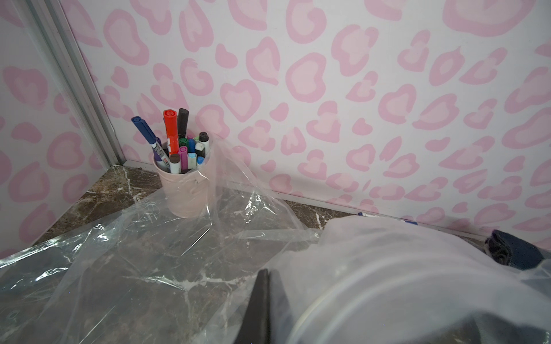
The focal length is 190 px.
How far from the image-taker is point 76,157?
39.5cm

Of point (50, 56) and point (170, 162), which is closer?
point (170, 162)

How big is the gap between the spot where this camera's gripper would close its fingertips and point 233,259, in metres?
0.273

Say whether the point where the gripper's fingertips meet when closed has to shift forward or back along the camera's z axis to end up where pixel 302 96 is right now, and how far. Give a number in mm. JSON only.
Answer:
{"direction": "forward", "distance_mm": 241}

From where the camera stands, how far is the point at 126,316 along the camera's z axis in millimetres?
268

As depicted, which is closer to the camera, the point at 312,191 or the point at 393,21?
the point at 393,21

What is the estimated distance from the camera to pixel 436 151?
37.0 cm

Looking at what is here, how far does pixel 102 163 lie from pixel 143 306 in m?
0.338

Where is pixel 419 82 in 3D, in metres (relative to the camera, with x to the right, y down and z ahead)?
(0.237, -0.132, 0.302)

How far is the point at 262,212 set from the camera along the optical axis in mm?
419

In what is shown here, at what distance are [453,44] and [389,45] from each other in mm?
85

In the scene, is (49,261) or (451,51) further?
(49,261)

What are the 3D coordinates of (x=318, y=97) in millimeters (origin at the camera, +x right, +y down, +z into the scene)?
(85, -122, 335)

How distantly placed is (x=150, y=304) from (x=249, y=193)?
0.251 metres

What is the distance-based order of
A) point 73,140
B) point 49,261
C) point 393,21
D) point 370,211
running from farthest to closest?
1. point 370,211
2. point 73,140
3. point 49,261
4. point 393,21

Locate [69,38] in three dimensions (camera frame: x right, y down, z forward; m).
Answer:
(-0.325, -0.202, 0.311)

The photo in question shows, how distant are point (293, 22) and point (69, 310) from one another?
0.488 metres

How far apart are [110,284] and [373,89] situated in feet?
1.647

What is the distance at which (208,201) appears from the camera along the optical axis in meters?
0.389

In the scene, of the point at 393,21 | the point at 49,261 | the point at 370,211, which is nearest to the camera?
the point at 393,21

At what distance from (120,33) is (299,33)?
282mm

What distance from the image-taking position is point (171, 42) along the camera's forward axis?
307mm

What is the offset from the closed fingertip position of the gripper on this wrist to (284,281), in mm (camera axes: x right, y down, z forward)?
(8, 5, 10)

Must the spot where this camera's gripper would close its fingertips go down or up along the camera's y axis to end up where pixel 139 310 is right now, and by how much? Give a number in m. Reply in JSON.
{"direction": "down", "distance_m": 0.136}

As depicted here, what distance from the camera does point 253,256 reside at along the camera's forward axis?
0.350 meters

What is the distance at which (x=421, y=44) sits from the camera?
0.274 m

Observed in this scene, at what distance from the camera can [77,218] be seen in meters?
0.347
